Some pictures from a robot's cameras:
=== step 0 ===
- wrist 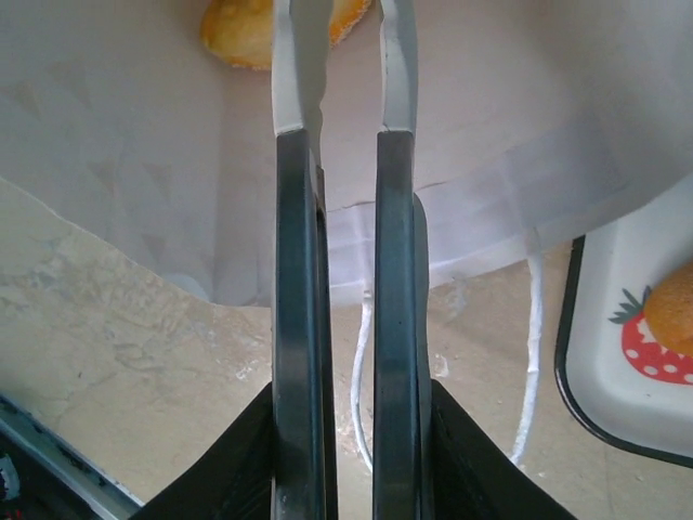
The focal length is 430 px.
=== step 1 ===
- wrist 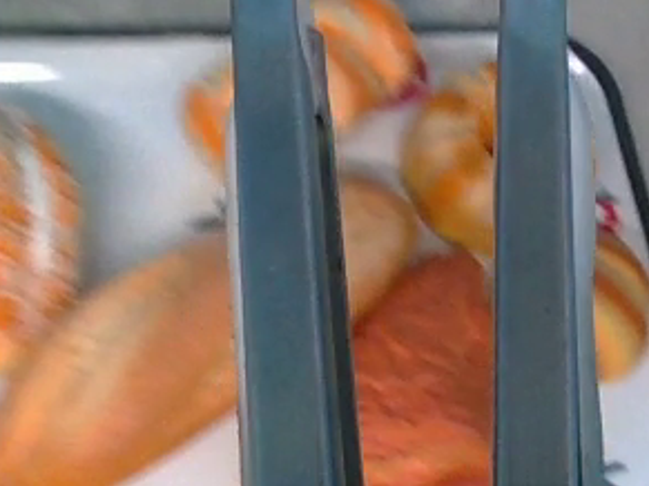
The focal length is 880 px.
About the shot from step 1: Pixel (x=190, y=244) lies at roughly 35.8 cm from the camera.
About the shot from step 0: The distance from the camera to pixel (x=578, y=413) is 22.5 cm.
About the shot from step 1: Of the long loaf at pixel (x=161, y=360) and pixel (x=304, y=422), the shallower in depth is pixel (x=304, y=422).
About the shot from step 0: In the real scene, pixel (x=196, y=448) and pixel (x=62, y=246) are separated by 20.7 cm, point to point.
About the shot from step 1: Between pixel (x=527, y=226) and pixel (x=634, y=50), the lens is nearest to pixel (x=527, y=226).
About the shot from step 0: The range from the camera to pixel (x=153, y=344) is 33.3 cm.
